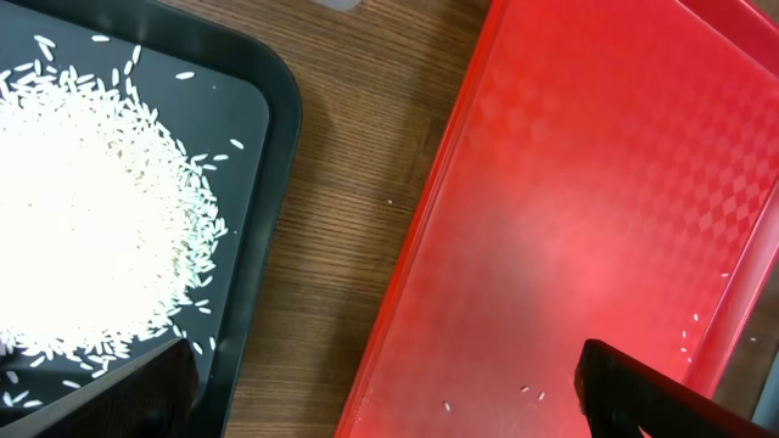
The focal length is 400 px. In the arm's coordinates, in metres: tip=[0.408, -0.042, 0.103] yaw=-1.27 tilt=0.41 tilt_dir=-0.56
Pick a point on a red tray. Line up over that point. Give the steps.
Red tray: at (593, 232)
Spot straight below the gripper: (319, 245)
Error right in the image ≈ 0.175 m
Error up in the image ≈ -0.005 m, after correcting for the viewing angle (in raw pixels, the point is above the landing spot)
Image right, in the arm's axes = (cos(yaw), sin(yaw)) = (cos(-1.27), sin(-1.27)) = (0.296, -0.955)
Image up, in the arm's axes = (-sin(yaw), cos(yaw)) = (0.955, 0.296)
Move = error right * image right + error up * image up = 0.175 * (0.296, -0.955) + (-0.005) * (0.955, 0.296) = (0.047, -0.169) m
Target = tip + move = (0.408, -0.042) + (0.047, -0.169) = (0.455, -0.211) m
Length of the move = sqrt(0.047^2 + (-0.169)^2) = 0.175 m
Lined up to begin with (within 0.02 m)? 0.175 >= 0.02, so no
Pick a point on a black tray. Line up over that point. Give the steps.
Black tray: at (241, 107)
Spot straight below the gripper: (319, 245)
Error right in the image ≈ -0.033 m
Error up in the image ≈ 0.066 m
Image right, in the arm's axes = (cos(yaw), sin(yaw)) = (cos(-1.27), sin(-1.27)) = (0.296, -0.955)
Image up, in the arm's axes = (-sin(yaw), cos(yaw)) = (0.955, 0.296)
Move = error right * image right + error up * image up = -0.033 * (0.296, -0.955) + 0.066 * (0.955, 0.296) = (0.053, 0.051) m
Target = tip + move = (0.408, -0.042) + (0.053, 0.051) = (0.461, 0.009) m
Length of the move = sqrt(0.053^2 + 0.051^2) = 0.074 m
Lined up to begin with (within 0.02 m)? 0.074 >= 0.02, so no
